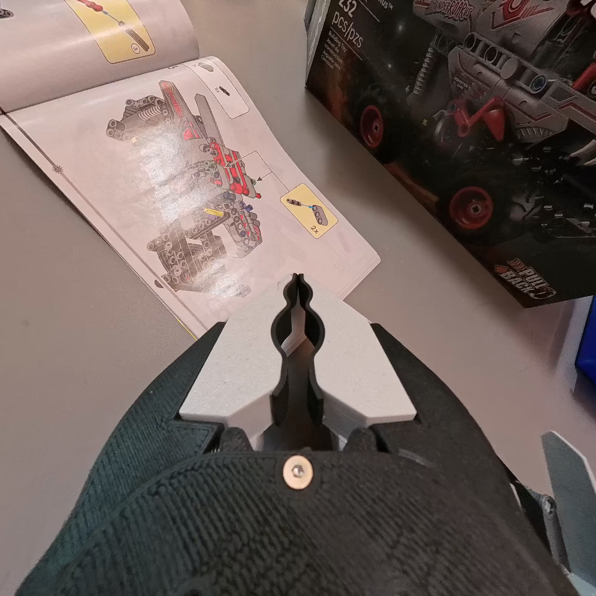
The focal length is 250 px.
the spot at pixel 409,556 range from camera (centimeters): 4.0
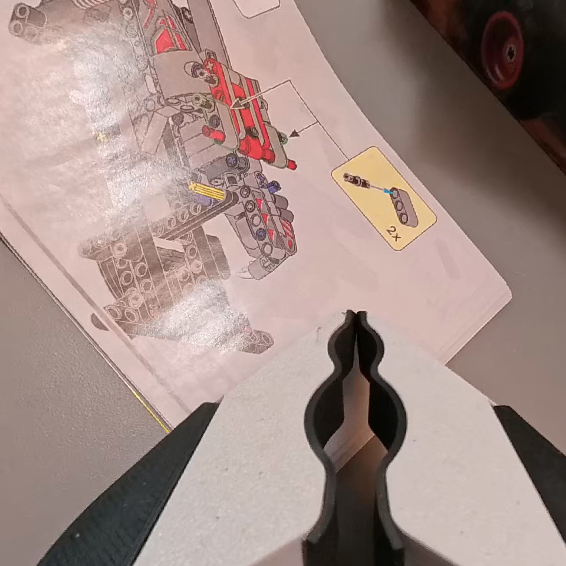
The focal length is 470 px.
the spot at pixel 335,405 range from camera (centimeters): 10.2
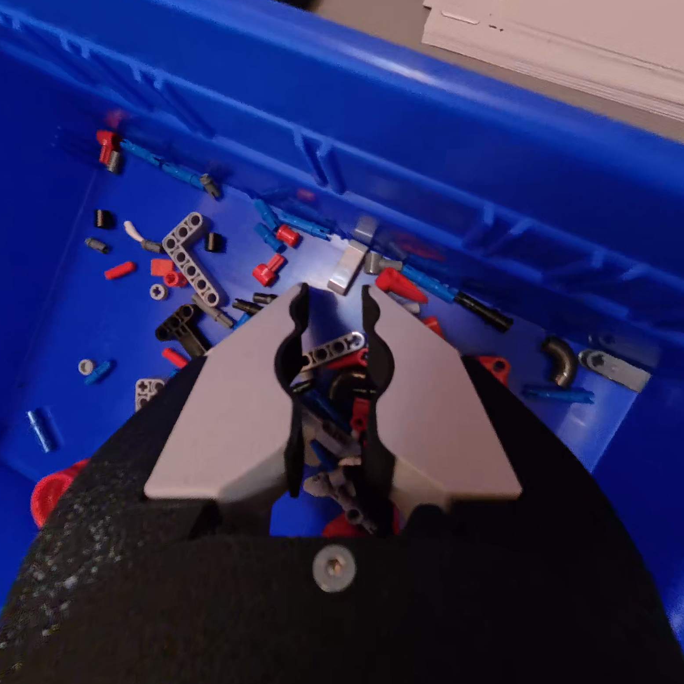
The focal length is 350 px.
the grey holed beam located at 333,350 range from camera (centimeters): 15.1
